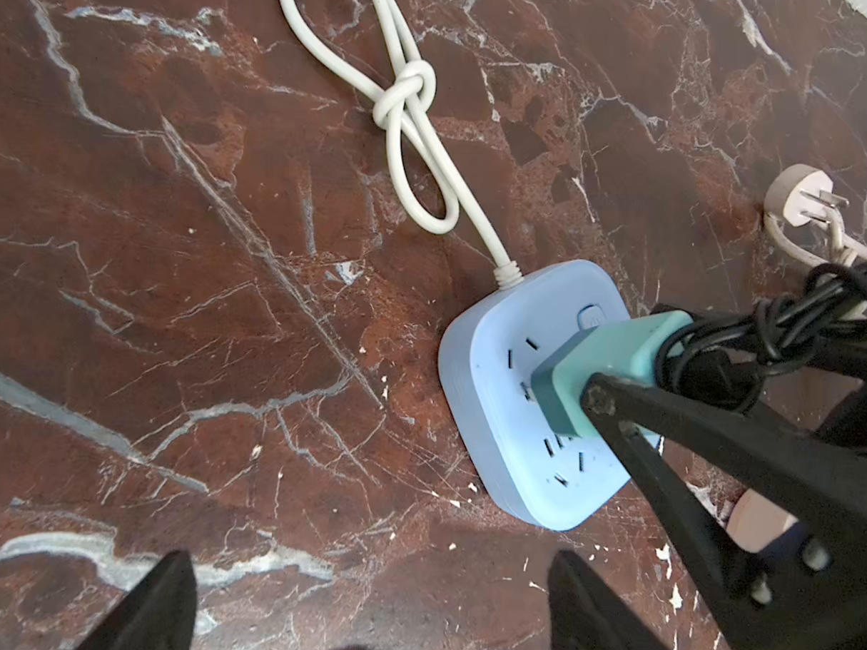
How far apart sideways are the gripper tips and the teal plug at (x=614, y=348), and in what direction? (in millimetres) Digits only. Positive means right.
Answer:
82
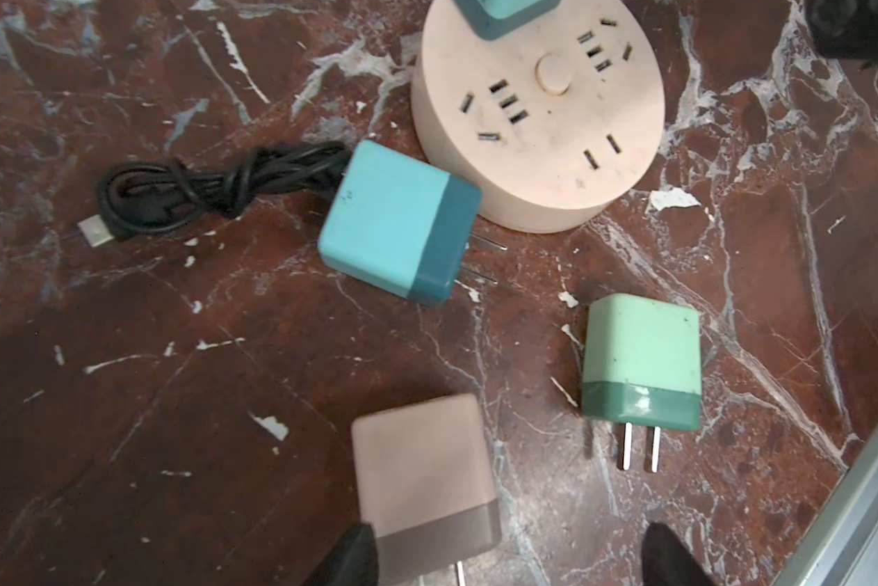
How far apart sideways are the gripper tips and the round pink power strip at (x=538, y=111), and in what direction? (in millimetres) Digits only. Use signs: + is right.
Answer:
11
